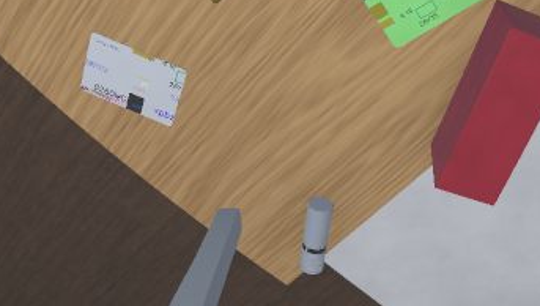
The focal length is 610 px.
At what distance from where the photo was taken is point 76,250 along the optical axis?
69.82 inches

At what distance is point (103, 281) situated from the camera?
181.9 cm

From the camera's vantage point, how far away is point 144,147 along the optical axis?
1.710 feet

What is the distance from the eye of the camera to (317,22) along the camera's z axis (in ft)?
1.430

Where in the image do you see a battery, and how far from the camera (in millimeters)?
[315, 235], 508 millimeters

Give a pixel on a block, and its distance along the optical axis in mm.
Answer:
(498, 103), 374 mm
